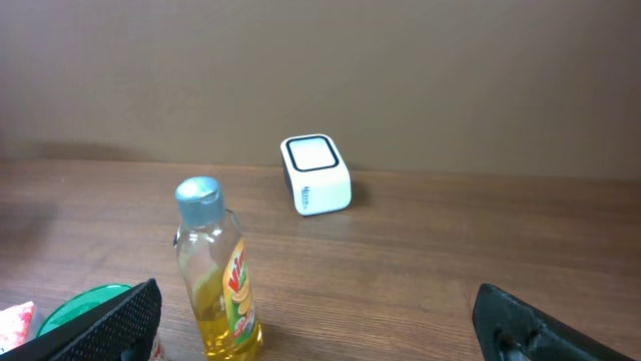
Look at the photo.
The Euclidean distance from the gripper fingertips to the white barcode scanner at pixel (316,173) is 39.0 centimetres.
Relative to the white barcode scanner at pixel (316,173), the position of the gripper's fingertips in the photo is lower.
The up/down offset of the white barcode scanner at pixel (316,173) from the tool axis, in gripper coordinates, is 12.1 centimetres down.
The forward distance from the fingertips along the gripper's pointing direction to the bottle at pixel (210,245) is 11.5 centimetres.
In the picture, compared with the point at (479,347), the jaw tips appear higher.
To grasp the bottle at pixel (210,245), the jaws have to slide left.
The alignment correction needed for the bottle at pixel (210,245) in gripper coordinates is 7.5 centimetres left and 6.4 centimetres down.
